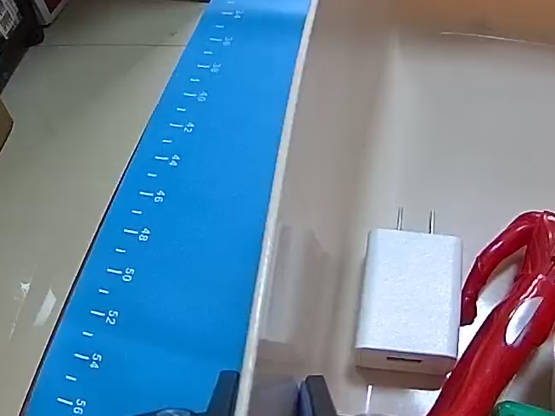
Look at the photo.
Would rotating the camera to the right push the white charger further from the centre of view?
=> No.
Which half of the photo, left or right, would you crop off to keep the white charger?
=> Left.
